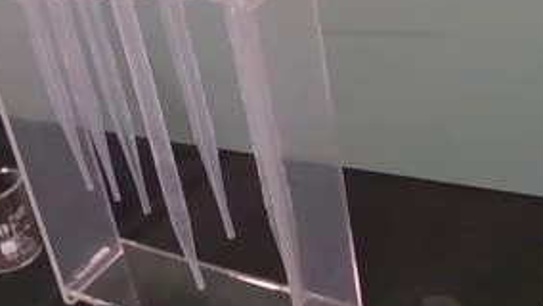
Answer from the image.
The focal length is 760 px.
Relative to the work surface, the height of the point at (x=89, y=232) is 3cm.
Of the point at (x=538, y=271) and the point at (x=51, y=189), the point at (x=51, y=189) is higher.
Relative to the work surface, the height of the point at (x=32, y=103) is 11cm.
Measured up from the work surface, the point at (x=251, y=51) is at 16cm.
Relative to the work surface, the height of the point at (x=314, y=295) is 5cm.
